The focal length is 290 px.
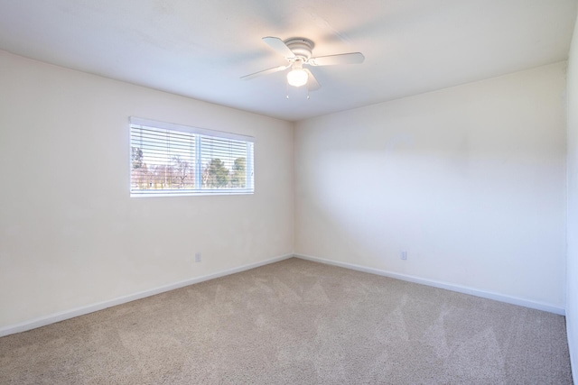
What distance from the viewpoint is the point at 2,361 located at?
2092 millimetres

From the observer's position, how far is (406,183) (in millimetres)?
3773

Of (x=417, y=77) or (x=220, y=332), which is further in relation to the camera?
(x=417, y=77)

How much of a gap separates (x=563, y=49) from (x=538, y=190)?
1270 millimetres

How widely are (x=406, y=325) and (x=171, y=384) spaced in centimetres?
194

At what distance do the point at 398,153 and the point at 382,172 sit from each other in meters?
0.33

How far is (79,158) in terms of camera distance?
2830 mm

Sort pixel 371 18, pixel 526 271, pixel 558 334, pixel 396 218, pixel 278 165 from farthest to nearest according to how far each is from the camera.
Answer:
pixel 278 165 → pixel 396 218 → pixel 526 271 → pixel 558 334 → pixel 371 18

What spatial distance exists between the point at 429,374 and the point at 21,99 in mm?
3856

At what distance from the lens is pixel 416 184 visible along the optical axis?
3.69m

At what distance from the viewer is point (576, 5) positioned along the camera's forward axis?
6.07 ft

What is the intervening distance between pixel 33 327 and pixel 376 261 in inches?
149

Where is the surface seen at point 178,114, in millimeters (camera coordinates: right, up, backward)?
(-1361, 967, -3588)

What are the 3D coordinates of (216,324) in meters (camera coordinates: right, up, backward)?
(-0.66, -1.19, -2.63)

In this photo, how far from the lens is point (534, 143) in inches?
113

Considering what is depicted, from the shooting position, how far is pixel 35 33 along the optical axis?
2.14m

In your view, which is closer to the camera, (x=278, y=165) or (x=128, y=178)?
(x=128, y=178)

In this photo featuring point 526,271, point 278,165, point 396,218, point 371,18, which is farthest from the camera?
point 278,165

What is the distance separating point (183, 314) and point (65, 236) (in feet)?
4.38

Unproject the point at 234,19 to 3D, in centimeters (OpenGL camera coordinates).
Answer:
(-37, 117, -197)

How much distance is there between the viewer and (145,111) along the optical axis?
330 cm

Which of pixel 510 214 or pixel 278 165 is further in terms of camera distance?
pixel 278 165

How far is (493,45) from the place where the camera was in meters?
2.37
